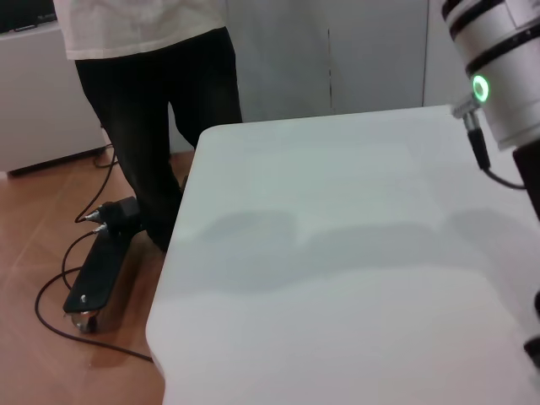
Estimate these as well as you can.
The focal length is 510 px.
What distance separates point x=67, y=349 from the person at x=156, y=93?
0.72 m
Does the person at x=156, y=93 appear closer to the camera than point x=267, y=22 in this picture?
yes
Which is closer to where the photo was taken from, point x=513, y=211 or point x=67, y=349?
point x=513, y=211
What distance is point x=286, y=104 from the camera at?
1.99 m
